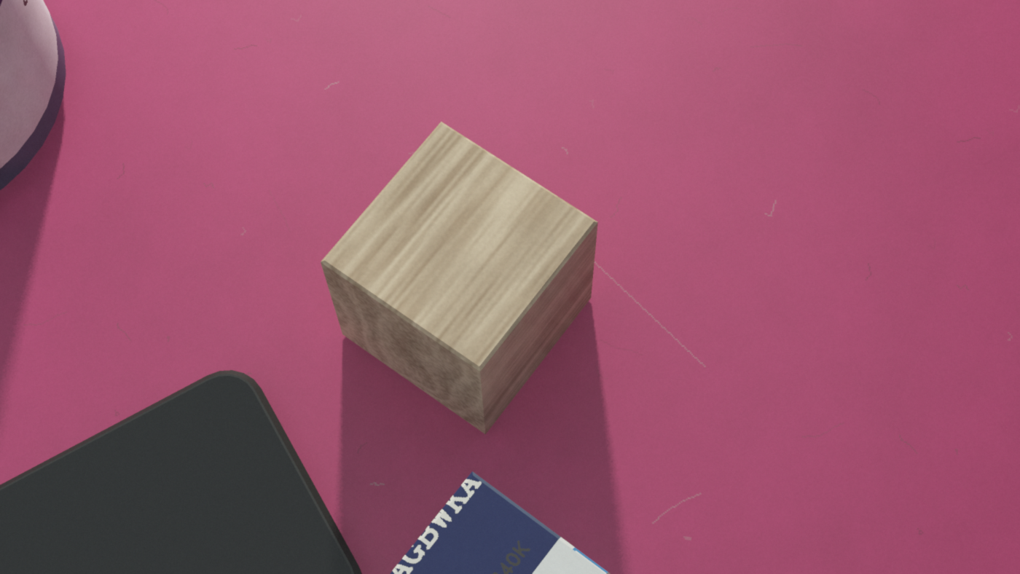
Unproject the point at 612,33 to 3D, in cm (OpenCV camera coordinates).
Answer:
(2.7, -6.8, 40.3)

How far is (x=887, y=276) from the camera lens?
374mm

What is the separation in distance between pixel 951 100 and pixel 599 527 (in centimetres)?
14.7

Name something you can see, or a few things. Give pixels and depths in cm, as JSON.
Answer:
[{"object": "cube", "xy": [462, 275], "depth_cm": 32.8}]

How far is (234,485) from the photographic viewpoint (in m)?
0.346

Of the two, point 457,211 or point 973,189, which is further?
point 973,189

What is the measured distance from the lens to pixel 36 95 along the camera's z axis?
37.4cm

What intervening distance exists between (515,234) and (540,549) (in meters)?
0.069

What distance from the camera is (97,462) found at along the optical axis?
34.8 cm

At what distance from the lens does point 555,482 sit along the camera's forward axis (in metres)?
0.354

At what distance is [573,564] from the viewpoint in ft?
1.007

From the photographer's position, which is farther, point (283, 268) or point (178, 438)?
point (283, 268)

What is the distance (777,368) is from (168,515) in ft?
0.483

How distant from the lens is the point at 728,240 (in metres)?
0.378

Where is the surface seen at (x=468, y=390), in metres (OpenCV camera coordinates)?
(-0.009, 0.023, 0.337)

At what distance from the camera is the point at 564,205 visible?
13.16 inches

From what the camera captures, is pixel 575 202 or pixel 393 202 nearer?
pixel 393 202

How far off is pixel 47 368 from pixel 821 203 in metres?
0.196
